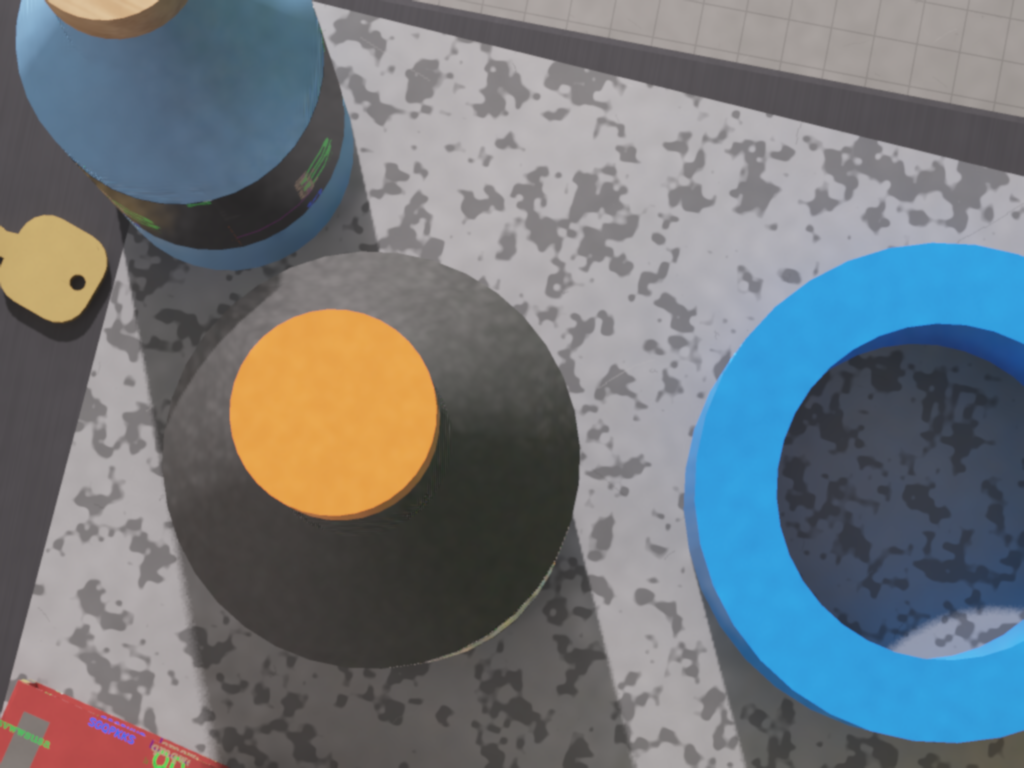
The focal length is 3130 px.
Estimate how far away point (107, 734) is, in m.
0.729
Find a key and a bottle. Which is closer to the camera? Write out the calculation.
Key: pixel (51, 267), depth ≈ 75.5 cm
Bottle: pixel (372, 461), depth ≈ 45.2 cm
Comparison: 45.2 < 75.5
Answer: bottle
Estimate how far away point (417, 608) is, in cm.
54.4
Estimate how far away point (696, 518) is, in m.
0.706
